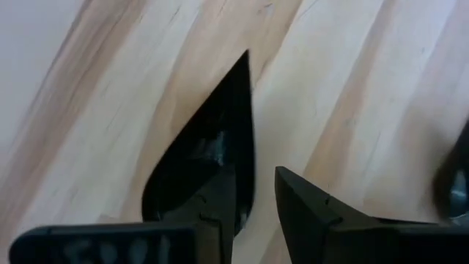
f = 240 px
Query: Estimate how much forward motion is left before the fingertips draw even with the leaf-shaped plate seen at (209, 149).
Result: 0.8 centimetres
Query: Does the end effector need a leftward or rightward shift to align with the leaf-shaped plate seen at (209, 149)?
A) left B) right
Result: A)
